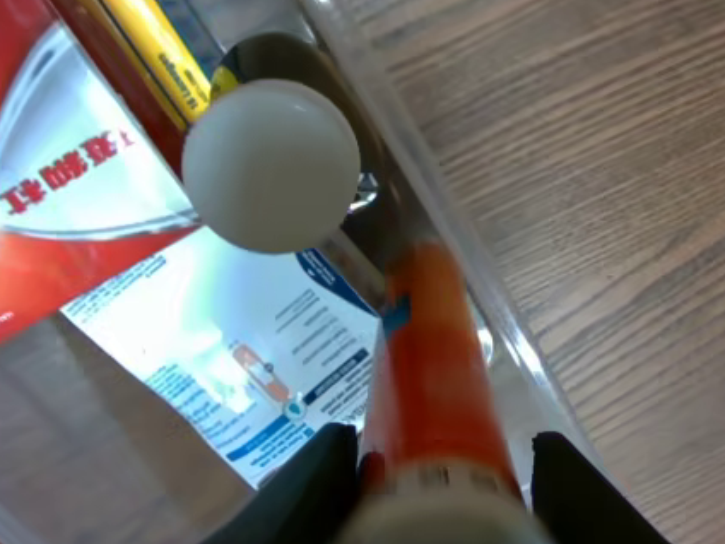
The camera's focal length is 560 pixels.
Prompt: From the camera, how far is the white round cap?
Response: 3.7 inches.

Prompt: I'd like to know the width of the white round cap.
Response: 1.1 inches.

